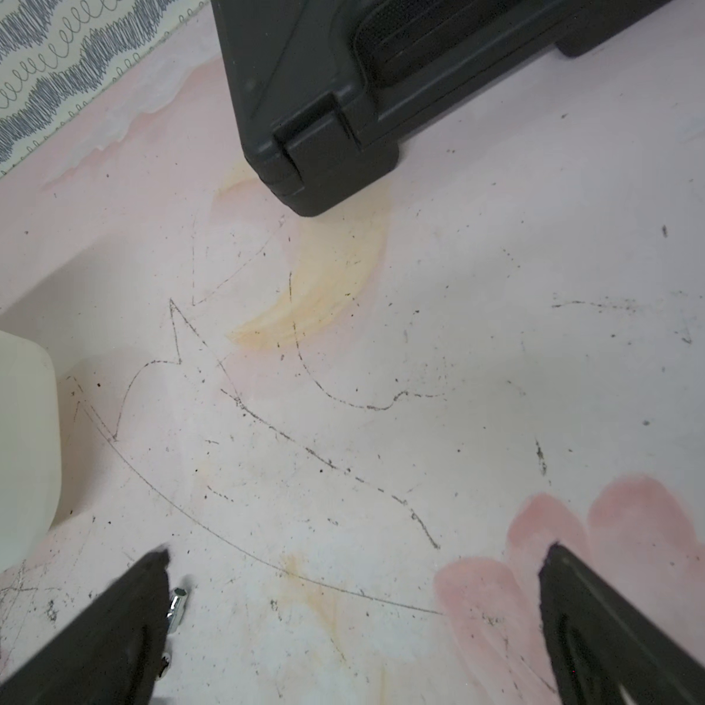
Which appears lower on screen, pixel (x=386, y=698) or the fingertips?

pixel (x=386, y=698)

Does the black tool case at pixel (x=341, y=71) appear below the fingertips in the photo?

no

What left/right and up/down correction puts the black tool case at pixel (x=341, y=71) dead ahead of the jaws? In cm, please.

left by 0.6 / up by 11.2

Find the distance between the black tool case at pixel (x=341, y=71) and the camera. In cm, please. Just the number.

18.5

